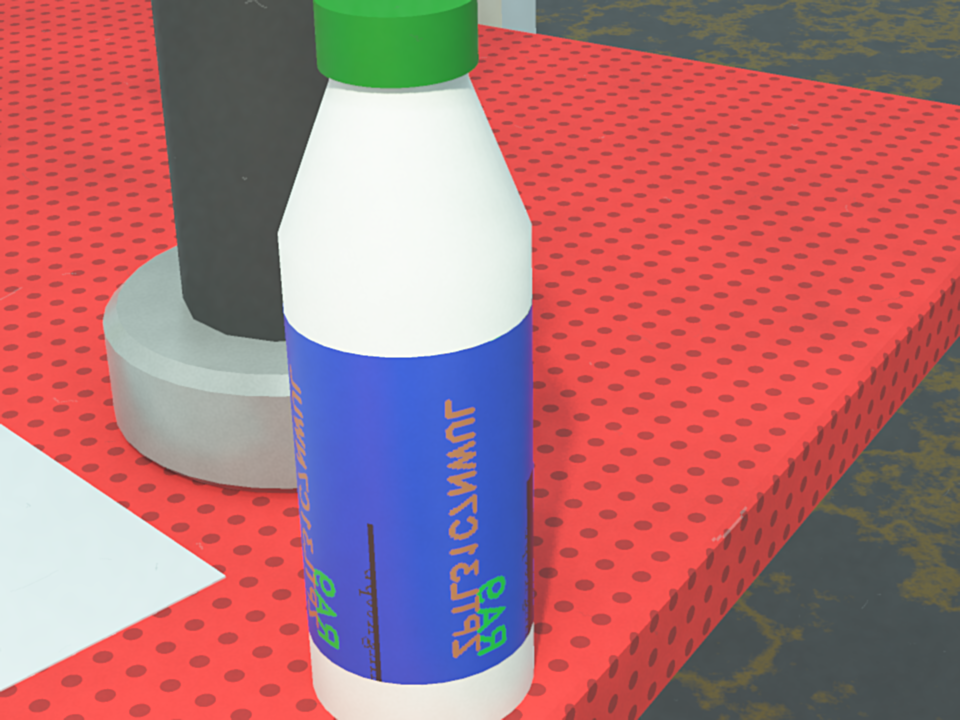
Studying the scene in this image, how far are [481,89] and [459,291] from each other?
0.422m

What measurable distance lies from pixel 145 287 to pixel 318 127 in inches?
6.87

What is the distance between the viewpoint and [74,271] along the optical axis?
1.920 feet

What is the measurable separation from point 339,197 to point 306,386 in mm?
41

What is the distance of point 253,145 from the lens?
43.6 cm

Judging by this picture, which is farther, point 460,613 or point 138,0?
point 138,0

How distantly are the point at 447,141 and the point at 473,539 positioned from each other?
0.267 feet

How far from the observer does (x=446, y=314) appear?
0.328 metres

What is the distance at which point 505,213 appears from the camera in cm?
33.3

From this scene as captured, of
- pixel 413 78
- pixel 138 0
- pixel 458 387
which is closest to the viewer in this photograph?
pixel 413 78

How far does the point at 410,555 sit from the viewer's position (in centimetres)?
35.1

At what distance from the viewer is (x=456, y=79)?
1.062 feet

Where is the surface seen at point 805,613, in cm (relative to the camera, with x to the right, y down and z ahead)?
(33.3, 26.0, 181.9)

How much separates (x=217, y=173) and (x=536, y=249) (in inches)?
6.82

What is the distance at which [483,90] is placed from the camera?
0.736 m

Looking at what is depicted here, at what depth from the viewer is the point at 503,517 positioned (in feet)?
1.170

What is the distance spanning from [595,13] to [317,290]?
342.2 cm

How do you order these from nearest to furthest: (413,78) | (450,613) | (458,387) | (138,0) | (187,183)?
(413,78)
(458,387)
(450,613)
(187,183)
(138,0)

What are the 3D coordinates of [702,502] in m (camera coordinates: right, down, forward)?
(0.057, 0.036, 0.454)

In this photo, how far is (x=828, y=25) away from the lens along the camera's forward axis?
3568 millimetres

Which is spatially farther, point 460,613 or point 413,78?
point 460,613

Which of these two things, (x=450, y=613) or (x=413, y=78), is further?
(x=450, y=613)

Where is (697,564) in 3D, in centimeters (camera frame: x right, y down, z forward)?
(5.3, 5.0, 43.2)
